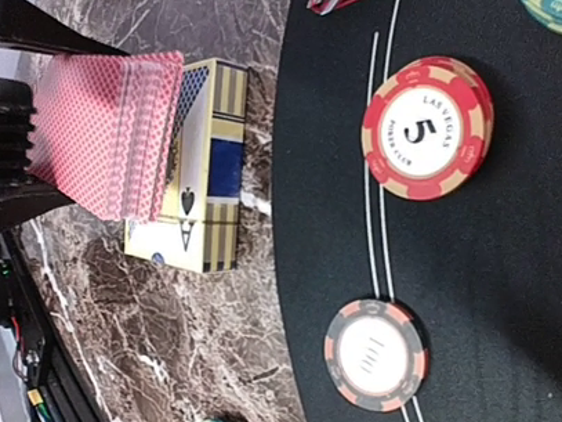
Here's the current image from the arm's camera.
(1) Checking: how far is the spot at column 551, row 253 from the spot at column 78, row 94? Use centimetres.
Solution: 18.6
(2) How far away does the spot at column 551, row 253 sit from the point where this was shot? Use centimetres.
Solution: 11.8
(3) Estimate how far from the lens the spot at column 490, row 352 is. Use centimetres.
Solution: 12.9
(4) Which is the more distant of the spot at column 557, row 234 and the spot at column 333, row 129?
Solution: spot at column 333, row 129
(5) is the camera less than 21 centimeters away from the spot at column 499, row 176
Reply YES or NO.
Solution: YES
